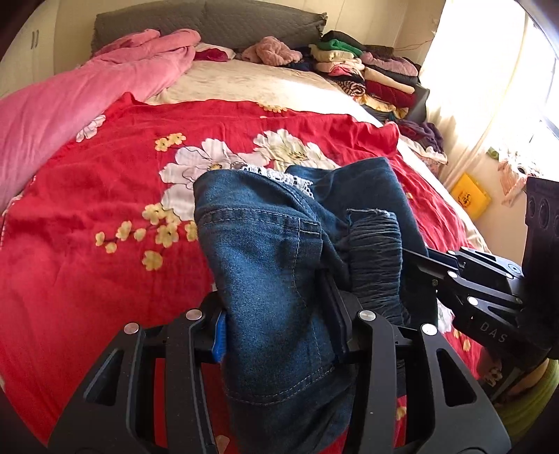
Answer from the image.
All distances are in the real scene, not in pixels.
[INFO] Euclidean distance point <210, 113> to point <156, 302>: 373 mm
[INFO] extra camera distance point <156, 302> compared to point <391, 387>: 115 mm
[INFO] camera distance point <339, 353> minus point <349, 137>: -376 mm
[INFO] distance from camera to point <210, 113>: 384 mm
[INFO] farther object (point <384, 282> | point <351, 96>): Point <351, 96>
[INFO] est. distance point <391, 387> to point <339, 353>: 28 mm
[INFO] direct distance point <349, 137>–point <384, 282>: 414 mm
